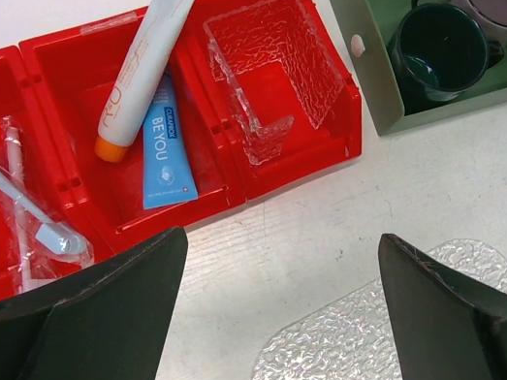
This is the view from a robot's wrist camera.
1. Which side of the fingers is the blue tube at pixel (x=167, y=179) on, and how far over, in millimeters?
Close to 104 mm to the left.
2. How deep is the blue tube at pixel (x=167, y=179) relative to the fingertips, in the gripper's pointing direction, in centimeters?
13.2 cm.
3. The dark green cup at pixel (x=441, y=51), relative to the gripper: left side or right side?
Should be right.
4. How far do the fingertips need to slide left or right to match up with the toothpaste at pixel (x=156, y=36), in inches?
My estimate is 4.2 in to the left.
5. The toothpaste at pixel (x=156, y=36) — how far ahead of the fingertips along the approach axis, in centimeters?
20.3 cm along the approach axis.
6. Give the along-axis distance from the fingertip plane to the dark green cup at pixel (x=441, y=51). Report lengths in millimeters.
280 mm more.
